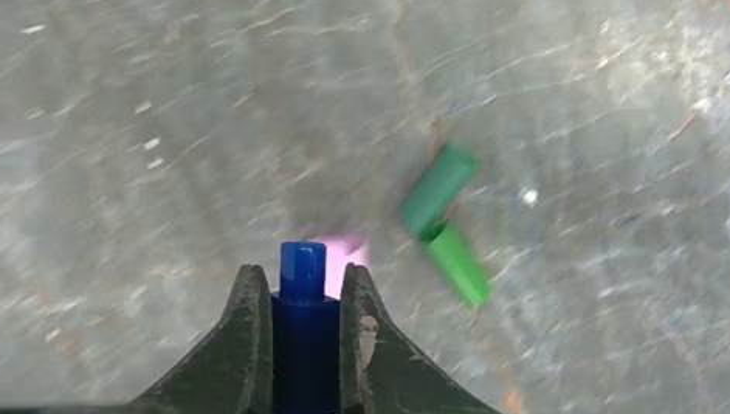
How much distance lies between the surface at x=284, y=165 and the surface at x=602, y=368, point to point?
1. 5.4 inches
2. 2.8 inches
1
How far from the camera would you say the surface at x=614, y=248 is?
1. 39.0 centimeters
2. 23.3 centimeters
2
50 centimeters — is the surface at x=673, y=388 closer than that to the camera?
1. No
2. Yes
2
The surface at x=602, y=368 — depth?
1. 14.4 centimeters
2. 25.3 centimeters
2
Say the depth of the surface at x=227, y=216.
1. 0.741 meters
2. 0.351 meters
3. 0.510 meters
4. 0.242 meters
4
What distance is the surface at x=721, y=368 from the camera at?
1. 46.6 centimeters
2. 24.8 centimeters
2
